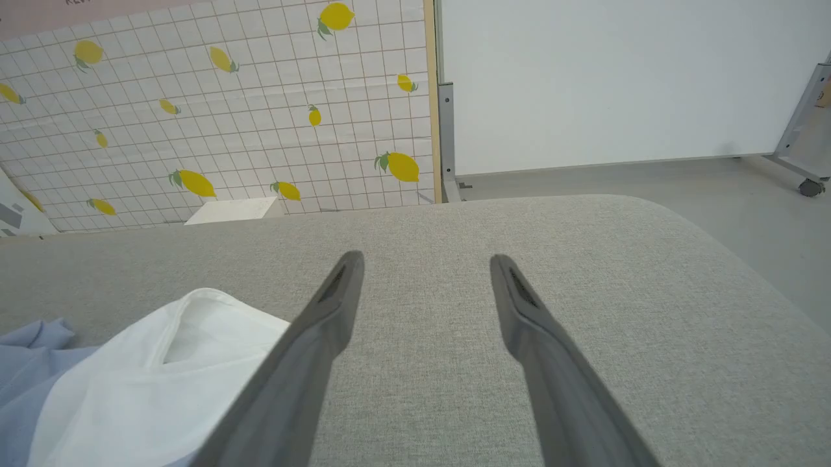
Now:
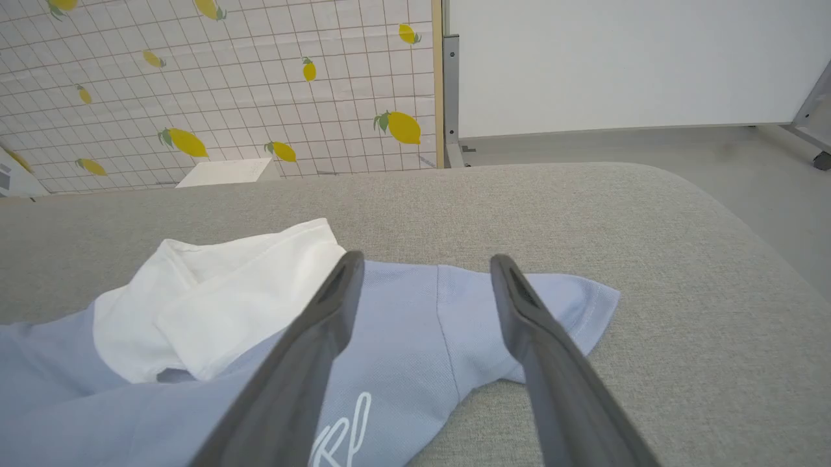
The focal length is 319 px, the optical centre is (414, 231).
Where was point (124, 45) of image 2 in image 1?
[143, 95]
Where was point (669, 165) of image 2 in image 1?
[659, 197]
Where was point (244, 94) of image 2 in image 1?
[253, 138]
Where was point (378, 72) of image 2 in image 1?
[378, 117]
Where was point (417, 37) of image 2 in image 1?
[414, 86]
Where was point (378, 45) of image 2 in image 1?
[379, 93]
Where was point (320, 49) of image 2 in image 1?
[325, 97]
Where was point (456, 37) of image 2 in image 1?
[450, 85]
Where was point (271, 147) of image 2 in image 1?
[276, 187]
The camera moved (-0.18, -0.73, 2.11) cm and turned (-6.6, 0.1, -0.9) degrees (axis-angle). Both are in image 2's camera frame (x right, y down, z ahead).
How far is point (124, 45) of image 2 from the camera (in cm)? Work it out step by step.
In image 1: (143, 95)
Lens distortion: too large to triangulate
Depth by eye: about 67.0 cm
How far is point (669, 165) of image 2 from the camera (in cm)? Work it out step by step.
In image 1: (659, 197)
Lens distortion: small
Without the rotation = (659, 197) rotated by (6.6, -0.1, 0.9) degrees = (663, 163)
Disparity in x = 663 - 669 = -6 px, too small to triangulate
Depth by eye: about 93.8 cm
